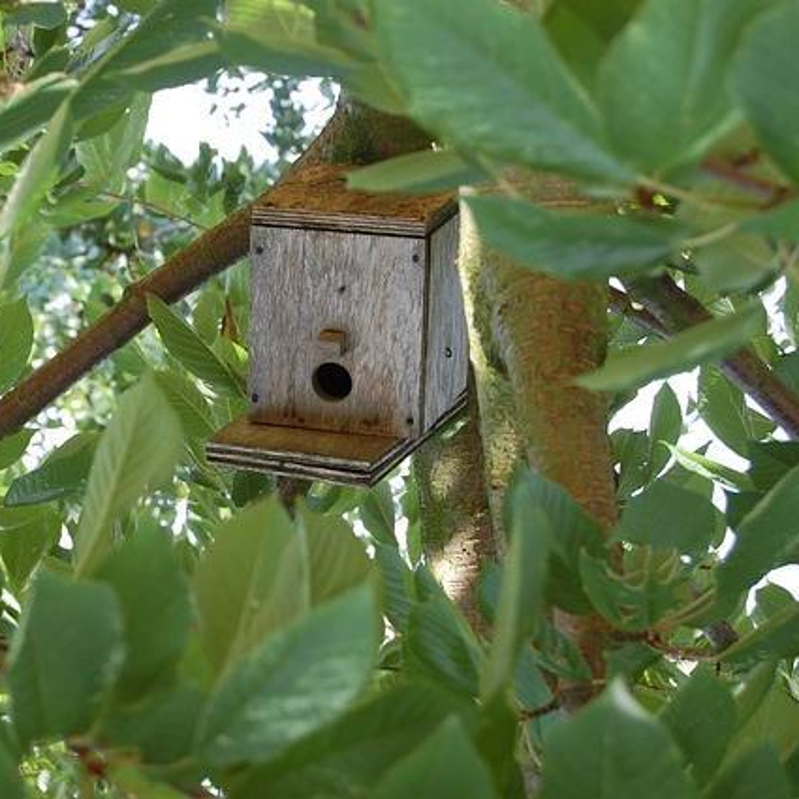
the birdhouse floor board @ column 314, row 450 estimated length: 0.22 m.
camera-nearest of the green leaf @ column 572, row 239 and the thick tree branch @ column 166, row 286: The green leaf.
sensor-to-birdhouse floor board @ column 314, row 450 distance: 2.17 m.
the green leaf @ column 572, row 239 estimated length: 0.10 m.
